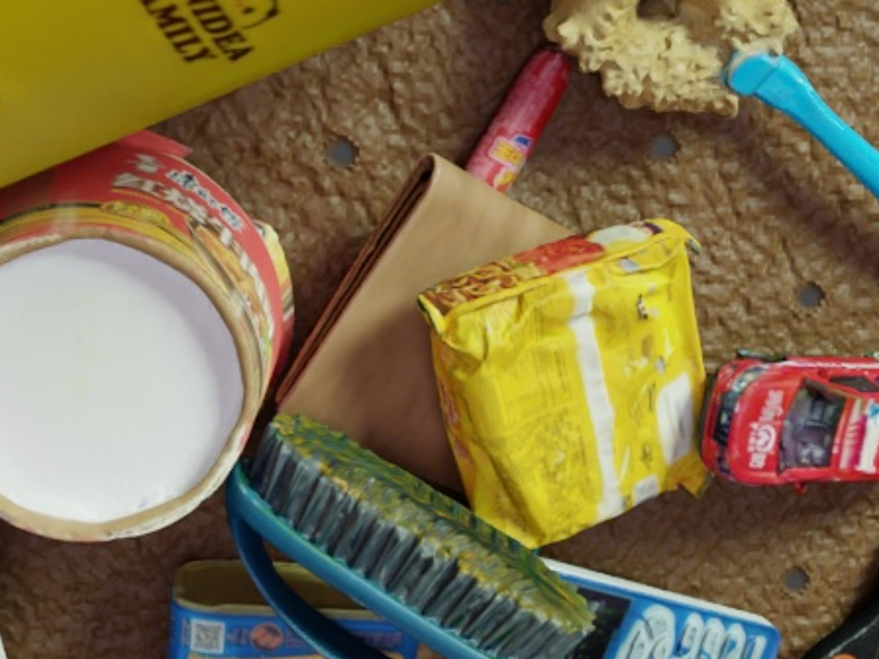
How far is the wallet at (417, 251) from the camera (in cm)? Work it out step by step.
Endpoints: (487, 186), (366, 447)
Physical span ≈ 11.0 cm
Span in the image = √((487 − 366)² + (447 − 186)²) = 288 px
Focal length ≈ 1800 px
Depth = focal length × physical span ÷ span in the image = 1800 × 11.0 ÷ 288 = 68.8 cm
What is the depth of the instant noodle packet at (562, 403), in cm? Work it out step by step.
Endpoints: (548, 242), (614, 517)
Physical span ≈ 10.8 cm
Span in the image = √((614 − 548)² + (517 − 242)²) = 283 px
Depth = focal length × physical span ÷ span in the image = 1800 × 10.8 ÷ 283 = 68.7 cm
